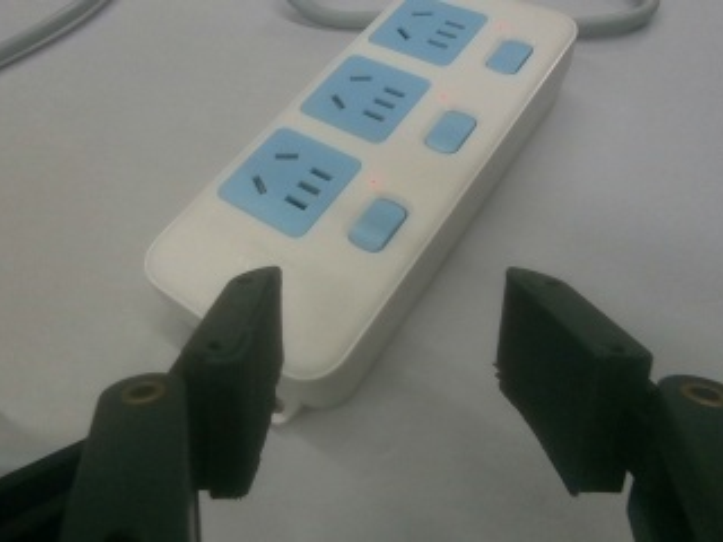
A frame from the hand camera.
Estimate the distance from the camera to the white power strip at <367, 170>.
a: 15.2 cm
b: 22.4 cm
a
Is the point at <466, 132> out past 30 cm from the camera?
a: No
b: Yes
a
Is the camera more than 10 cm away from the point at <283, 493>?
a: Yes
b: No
a
